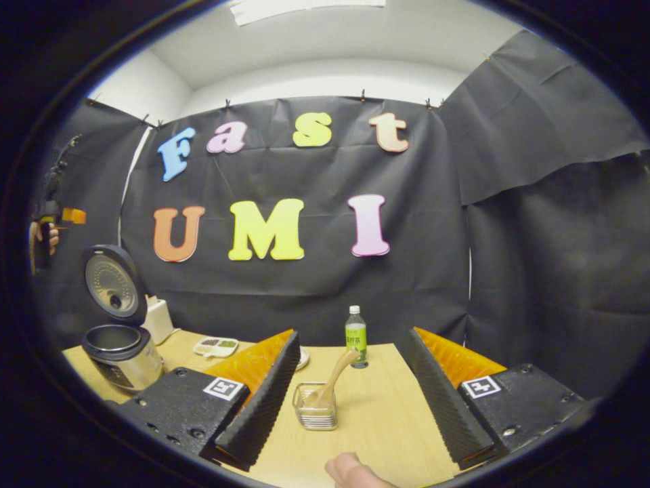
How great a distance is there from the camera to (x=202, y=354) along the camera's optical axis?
23.97 inches

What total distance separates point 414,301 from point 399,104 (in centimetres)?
132.4

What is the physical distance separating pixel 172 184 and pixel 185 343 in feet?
2.972

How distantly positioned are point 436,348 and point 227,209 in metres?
1.078

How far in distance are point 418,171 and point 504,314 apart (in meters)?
0.861

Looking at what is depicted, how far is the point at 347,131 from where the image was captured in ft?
3.519

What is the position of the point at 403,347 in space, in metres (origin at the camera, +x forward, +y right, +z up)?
(0.868, 0.353, -0.550)

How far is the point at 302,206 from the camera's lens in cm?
102.9

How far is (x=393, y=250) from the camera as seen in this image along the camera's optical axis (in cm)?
95.8

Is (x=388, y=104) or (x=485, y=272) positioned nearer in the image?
(x=485, y=272)

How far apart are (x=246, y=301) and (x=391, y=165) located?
40.85 inches

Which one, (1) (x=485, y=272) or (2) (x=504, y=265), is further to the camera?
(1) (x=485, y=272)

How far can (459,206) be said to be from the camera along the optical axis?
0.905 metres

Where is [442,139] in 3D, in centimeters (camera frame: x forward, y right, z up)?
(97.6, 64.3, 68.3)

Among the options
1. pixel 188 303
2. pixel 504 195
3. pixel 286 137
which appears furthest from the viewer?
pixel 286 137

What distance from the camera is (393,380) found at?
18.44 inches

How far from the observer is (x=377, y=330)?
910 millimetres

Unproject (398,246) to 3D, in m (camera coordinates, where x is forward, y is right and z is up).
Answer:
(0.958, 0.334, -0.012)

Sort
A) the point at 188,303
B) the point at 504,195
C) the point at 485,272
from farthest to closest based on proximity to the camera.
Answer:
the point at 188,303
the point at 485,272
the point at 504,195

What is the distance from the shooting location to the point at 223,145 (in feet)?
3.315

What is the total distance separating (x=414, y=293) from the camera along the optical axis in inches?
35.74

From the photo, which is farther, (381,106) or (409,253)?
(381,106)

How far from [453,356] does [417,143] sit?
1.205 meters
